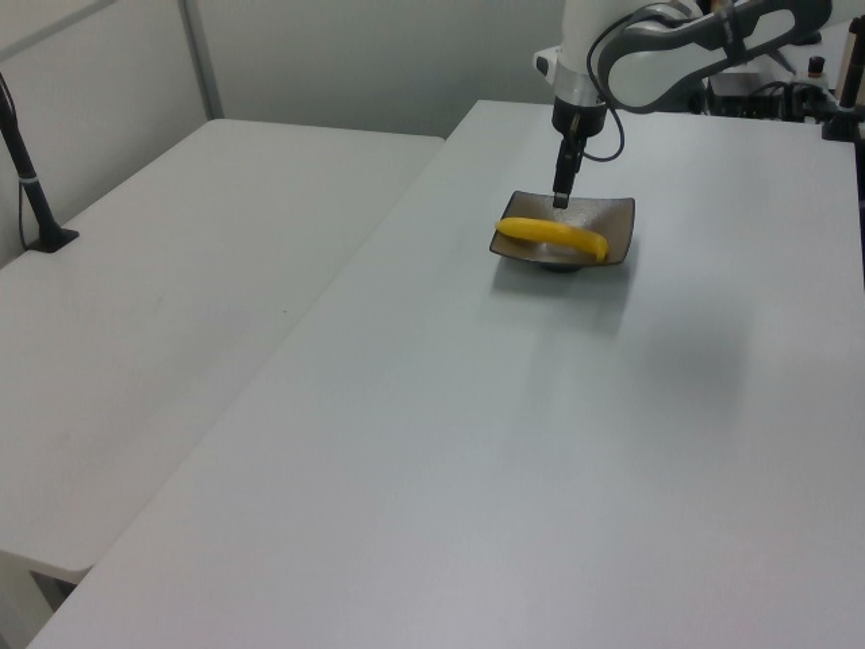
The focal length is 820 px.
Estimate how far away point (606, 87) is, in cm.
99.9
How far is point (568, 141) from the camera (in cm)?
117.1
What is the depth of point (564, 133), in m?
1.166
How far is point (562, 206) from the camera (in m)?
1.232
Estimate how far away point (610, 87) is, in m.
0.990
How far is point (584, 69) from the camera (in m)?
1.081
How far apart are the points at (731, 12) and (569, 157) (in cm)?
30.8
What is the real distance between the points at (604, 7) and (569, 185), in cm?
25.3
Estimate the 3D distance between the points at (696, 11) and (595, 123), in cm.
19.4
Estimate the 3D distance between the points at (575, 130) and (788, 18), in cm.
33.4
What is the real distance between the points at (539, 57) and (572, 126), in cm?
10.8
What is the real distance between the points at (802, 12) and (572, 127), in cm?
34.7
